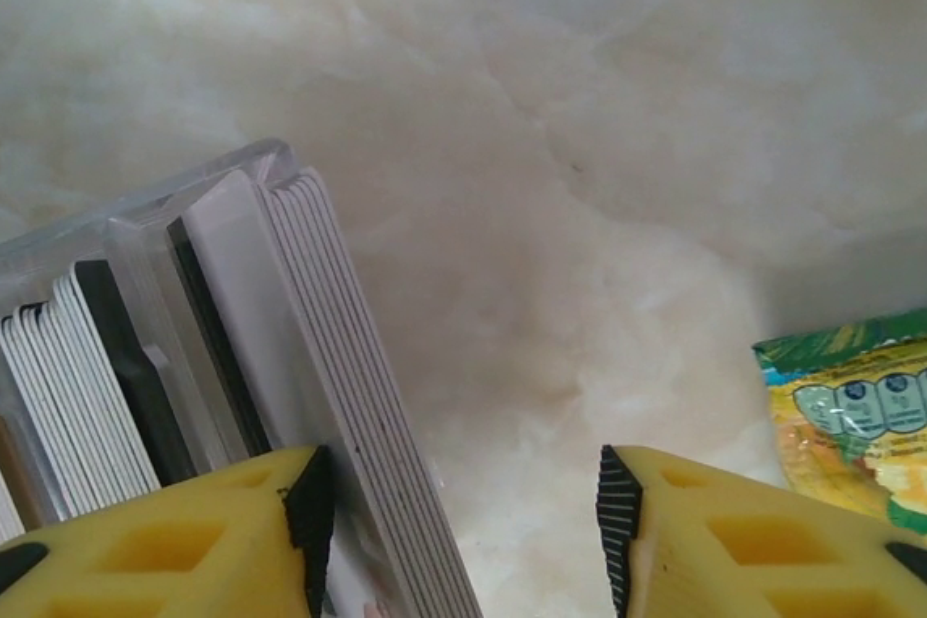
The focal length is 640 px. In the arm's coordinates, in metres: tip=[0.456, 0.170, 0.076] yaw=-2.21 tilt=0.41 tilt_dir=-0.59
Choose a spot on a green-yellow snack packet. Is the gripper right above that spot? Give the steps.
Green-yellow snack packet: pixel (877, 408)
Spot straight below the gripper: (471, 368)
Error right in the image ≈ 0.087 m
Error up in the image ≈ -0.004 m
Image right, in the arm's axes = (cos(yaw), sin(yaw)) = (cos(-2.21), sin(-2.21)) = (-0.597, -0.803)
Image up, in the arm's axes = (-sin(yaw), cos(yaw)) = (0.803, -0.597)
Move = error right × image right + error up × image up = 0.087 × (-0.597, -0.803) + (-0.004) × (0.803, -0.597) = (-0.055, -0.067) m
Target = tip + move = (0.456, 0.170) + (-0.055, -0.067) = (0.401, 0.103) m
Length of the move = √((-0.055)² + (-0.067)²) = 0.087 m
Lined up (within 0.02 m)? 0.087 ≥ 0.02, so no
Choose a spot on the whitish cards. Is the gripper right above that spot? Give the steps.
Whitish cards: pixel (359, 376)
Spot straight below the gripper: (471, 368)
Error right in the image ≈ -0.015 m
Error up in the image ≈ 0.016 m
Image right, in the arm's axes = (cos(yaw), sin(yaw)) = (cos(-2.21), sin(-2.21)) = (-0.597, -0.803)
Image up, in the arm's axes = (-sin(yaw), cos(yaw)) = (0.803, -0.597)
Move = error right × image right + error up × image up = -0.015 × (-0.597, -0.803) + 0.016 × (0.803, -0.597) = (0.022, 0.002) m
Target = tip + move = (0.456, 0.170) + (0.022, 0.002) = (0.478, 0.172) m
Length of the move = √(0.022² + 0.002²) = 0.022 m
Lined up (within 0.02 m)? 0.022 ≥ 0.02, so no
